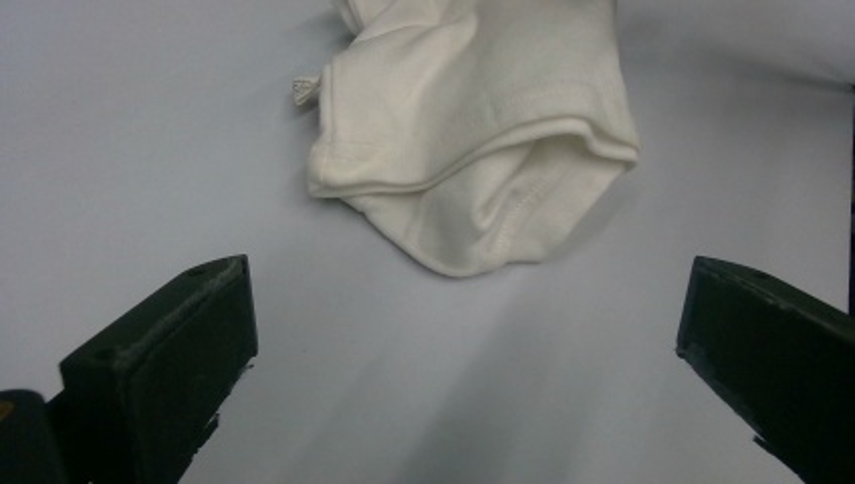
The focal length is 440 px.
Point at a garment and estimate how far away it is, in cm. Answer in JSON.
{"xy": [474, 130], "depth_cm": 15.6}
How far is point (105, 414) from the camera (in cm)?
5.2
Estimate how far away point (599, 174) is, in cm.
16.8
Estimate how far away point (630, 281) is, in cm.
17.7
